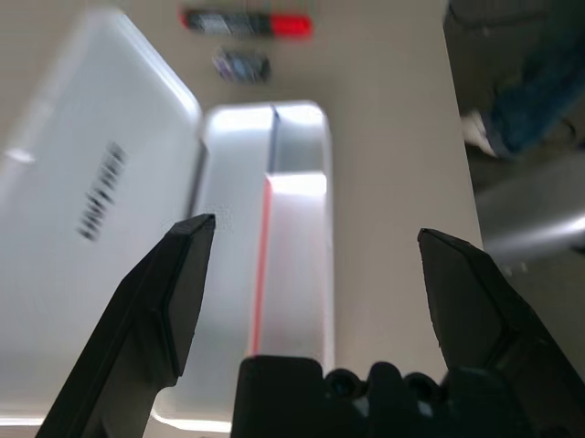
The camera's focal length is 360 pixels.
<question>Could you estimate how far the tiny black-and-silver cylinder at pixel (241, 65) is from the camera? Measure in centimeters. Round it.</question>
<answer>about 29 centimeters</answer>
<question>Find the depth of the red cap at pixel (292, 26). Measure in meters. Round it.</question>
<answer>about 0.31 meters</answer>
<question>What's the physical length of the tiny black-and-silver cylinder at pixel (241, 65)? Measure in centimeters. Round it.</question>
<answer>about 5 centimeters</answer>
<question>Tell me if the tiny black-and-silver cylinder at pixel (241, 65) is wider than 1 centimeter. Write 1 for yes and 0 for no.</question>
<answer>1</answer>
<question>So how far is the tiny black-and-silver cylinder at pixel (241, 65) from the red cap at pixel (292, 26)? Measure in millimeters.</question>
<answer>about 63 millimeters</answer>
